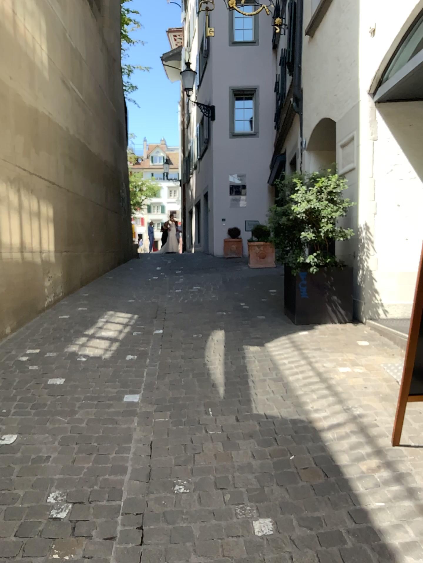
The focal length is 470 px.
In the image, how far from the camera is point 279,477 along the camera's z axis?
2287 millimetres

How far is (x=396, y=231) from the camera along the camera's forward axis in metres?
4.88

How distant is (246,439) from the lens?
8.66ft

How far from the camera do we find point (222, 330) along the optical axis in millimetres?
4945

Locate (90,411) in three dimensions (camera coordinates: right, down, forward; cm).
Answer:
(-77, 84, 300)

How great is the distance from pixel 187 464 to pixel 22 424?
107 centimetres

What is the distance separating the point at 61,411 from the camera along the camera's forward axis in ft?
9.81

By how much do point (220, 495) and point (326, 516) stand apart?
1.58ft

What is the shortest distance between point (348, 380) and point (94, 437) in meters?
1.77

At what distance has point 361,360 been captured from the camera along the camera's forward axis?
372 cm

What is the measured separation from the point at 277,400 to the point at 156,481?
1092 millimetres

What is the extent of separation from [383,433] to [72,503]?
1.67m

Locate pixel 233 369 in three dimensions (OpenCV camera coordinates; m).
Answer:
(0.17, 0.71, 3.73)

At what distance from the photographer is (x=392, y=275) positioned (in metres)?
4.89

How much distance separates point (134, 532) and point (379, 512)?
1029 millimetres

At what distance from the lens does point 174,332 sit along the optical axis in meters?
4.92

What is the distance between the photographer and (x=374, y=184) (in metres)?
4.99

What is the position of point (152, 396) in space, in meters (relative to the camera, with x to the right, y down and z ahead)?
(-0.42, 0.81, 3.28)
